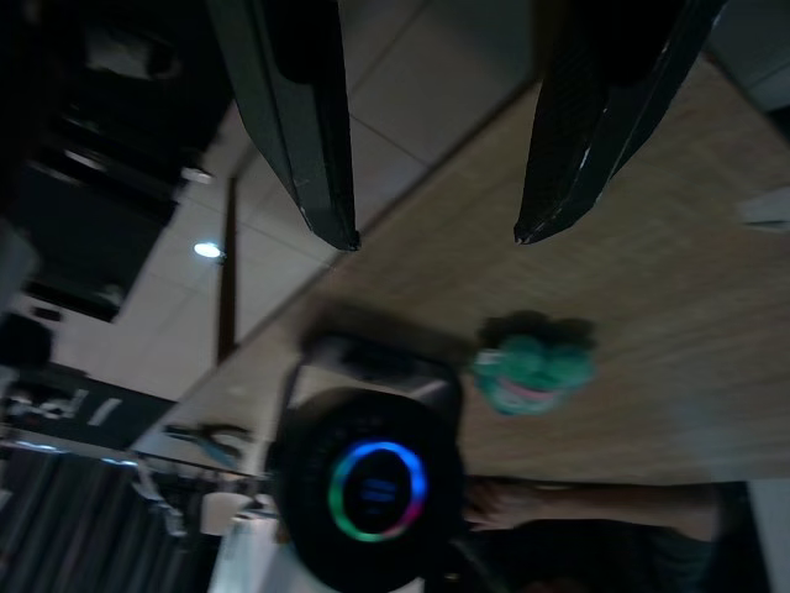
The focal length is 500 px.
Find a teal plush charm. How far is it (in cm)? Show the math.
Pixel: (527, 376)
Endpoints: (474, 374), (593, 374)
Span in pixels = 593 − 474 = 119 px
Physical span ≈ 7.4 cm
Distance = focal length × physical span / span in pixels = 500 × 7.4 / 119 = 31.1 cm
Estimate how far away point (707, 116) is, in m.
0.174
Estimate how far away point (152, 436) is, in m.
0.730
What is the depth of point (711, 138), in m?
0.181
